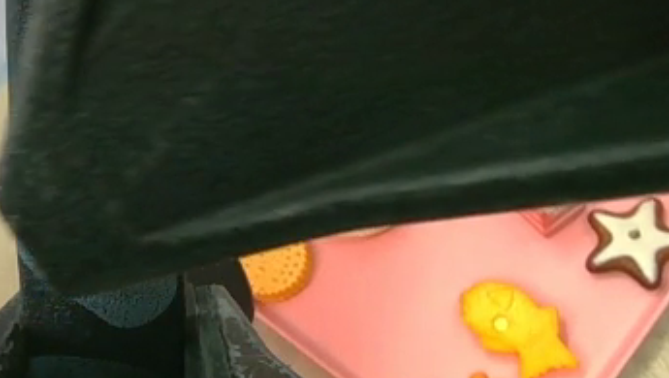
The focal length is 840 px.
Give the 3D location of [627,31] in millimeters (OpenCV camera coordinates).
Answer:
(18, -10, 55)

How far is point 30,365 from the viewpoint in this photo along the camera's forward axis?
0.337ft

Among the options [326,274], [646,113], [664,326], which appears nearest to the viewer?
[646,113]

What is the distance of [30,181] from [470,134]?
0.033m

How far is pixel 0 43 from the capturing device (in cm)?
70.3

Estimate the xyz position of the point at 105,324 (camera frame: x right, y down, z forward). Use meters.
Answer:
(-0.033, 0.020, 0.118)

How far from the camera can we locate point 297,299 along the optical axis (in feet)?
1.650

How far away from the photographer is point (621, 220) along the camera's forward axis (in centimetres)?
46.3

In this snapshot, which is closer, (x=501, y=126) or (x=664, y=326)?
(x=501, y=126)

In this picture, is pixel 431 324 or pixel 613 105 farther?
pixel 431 324

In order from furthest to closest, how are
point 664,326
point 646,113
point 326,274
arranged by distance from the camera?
point 326,274 → point 664,326 → point 646,113

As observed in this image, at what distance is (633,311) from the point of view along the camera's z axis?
448 millimetres

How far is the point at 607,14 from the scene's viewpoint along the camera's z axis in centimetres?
5.5

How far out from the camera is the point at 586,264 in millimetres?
460

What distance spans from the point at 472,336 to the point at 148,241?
0.413 m

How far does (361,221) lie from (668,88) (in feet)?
0.070

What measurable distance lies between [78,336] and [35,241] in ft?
0.171

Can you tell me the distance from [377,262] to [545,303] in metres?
0.093

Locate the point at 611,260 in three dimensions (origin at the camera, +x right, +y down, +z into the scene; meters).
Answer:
(0.135, 0.036, 0.454)

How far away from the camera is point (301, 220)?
6.2 cm

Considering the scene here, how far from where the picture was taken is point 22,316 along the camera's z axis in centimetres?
11.7
